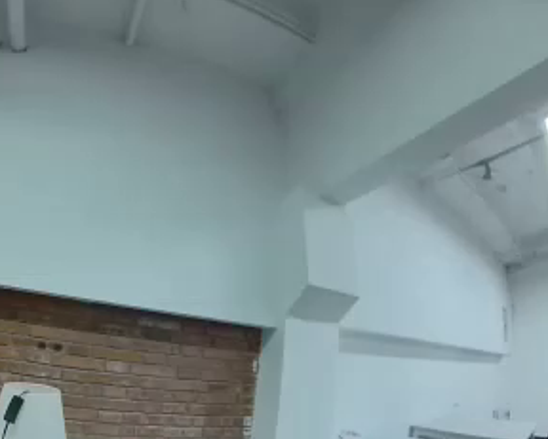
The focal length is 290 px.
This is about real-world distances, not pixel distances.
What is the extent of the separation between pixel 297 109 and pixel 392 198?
3.854 feet

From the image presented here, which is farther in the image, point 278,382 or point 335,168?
point 335,168

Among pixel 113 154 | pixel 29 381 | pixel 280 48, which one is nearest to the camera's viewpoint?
pixel 29 381

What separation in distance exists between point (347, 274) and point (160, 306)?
38.30 inches

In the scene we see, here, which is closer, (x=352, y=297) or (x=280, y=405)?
(x=280, y=405)

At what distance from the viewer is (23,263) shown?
0.786 m

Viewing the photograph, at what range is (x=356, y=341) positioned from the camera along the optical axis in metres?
1.999

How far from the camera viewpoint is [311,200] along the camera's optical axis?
1.597 meters

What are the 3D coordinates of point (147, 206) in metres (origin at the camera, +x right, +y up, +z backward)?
(-0.545, 0.078, -1.213)

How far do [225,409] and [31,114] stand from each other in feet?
5.714

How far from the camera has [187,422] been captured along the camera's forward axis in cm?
108.1

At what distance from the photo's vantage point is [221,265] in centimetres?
134.7

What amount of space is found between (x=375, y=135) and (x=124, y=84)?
1253 mm

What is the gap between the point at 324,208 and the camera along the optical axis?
64.68 inches

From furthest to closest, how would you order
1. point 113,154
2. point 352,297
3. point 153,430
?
point 352,297 > point 113,154 > point 153,430

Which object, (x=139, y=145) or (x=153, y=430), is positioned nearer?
(x=153, y=430)

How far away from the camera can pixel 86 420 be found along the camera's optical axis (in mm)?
797

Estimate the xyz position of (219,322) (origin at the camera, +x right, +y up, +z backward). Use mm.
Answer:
(-247, -508, -1377)

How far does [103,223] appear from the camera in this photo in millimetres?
1055

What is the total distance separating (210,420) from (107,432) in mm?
510

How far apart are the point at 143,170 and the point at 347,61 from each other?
1.197 m

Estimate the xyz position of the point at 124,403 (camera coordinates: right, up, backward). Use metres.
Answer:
(-0.579, -0.784, -0.933)

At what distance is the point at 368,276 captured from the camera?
1996mm
